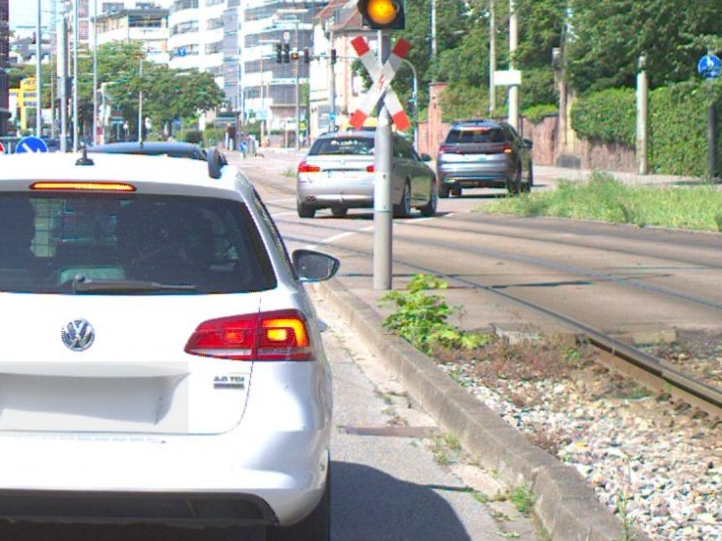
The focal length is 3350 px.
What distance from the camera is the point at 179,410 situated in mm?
10926

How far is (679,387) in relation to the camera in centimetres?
1984

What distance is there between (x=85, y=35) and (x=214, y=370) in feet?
186

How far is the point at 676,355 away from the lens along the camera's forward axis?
20.9 metres

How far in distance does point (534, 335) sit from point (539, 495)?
9.40 meters

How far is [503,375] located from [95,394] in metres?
10.1

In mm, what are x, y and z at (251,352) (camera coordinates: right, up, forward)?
(-351, -261, 10799)

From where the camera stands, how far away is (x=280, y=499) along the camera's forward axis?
10730mm

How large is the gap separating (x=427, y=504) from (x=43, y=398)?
3.60 metres

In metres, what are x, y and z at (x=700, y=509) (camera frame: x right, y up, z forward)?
(1.37, -0.96, 13.63)

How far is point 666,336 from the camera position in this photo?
23.5 metres

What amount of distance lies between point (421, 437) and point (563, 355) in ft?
15.0

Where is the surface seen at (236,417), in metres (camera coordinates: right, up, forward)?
(-0.40, -0.47, 10.74)

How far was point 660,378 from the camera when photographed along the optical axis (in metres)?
21.1

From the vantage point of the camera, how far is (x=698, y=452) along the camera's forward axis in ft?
52.7

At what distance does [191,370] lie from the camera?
10.7m

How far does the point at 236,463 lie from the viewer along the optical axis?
10674 mm
